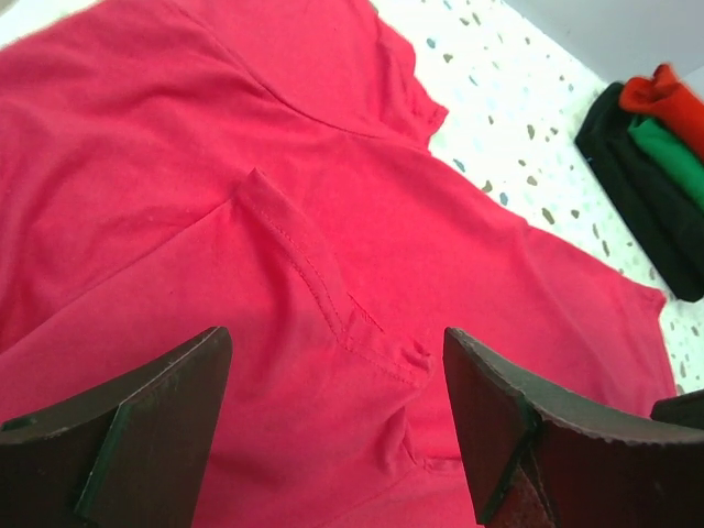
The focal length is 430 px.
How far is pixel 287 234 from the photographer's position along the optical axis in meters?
0.217

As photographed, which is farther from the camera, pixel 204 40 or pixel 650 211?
pixel 650 211

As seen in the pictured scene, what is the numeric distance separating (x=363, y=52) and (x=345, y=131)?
82 millimetres

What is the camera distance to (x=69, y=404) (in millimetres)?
83

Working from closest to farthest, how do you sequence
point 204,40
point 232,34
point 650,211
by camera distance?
point 204,40 → point 232,34 → point 650,211

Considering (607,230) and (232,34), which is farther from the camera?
(607,230)

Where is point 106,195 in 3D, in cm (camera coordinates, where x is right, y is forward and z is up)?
(-10.7, 17.9, 3.0)

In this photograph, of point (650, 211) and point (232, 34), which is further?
point (650, 211)

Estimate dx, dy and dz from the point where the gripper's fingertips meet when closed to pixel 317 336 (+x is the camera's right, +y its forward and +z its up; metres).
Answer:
(-0.013, 0.067, -0.010)

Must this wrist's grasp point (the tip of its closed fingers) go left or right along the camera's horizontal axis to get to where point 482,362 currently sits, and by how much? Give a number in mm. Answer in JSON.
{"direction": "right", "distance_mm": 39}

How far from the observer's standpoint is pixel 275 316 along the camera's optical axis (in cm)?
20.6

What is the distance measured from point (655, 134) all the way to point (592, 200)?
0.101m

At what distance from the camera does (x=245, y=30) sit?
257 mm

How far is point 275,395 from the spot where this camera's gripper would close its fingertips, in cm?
6.4

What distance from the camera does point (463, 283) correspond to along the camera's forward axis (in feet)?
0.986

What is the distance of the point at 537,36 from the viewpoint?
1.832 ft

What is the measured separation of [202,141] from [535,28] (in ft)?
1.759

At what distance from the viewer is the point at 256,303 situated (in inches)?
7.96

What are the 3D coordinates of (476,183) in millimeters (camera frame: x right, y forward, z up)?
(99, 358, 71)

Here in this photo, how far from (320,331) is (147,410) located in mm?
131

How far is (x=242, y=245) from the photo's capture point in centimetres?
20.7

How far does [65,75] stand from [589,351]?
1.358 feet

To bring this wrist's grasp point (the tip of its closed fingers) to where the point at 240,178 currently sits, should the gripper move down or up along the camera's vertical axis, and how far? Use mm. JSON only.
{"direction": "up", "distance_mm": 70}

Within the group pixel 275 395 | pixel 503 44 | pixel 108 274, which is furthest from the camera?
pixel 503 44

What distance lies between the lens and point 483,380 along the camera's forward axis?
104mm

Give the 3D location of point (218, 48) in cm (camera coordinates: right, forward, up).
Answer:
(-7.6, 23.0, 11.8)

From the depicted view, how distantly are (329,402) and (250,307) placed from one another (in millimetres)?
59
